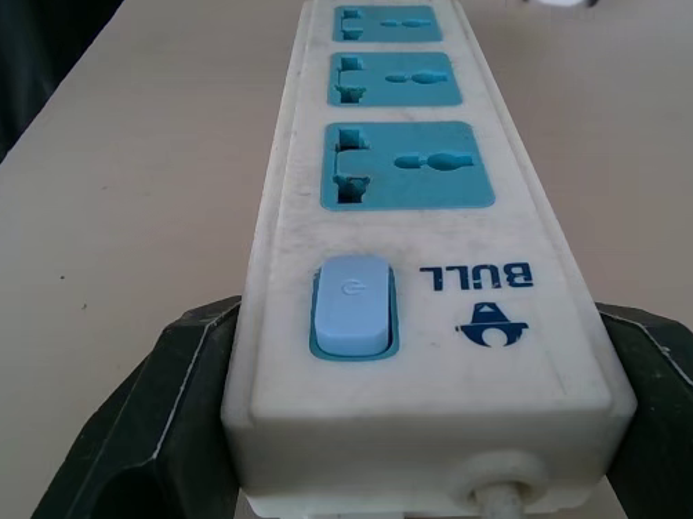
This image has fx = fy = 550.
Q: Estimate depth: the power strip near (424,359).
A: 7 centimeters.
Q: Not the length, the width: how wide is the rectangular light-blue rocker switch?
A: 1 centimeter.
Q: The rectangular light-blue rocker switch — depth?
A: 8 centimeters.
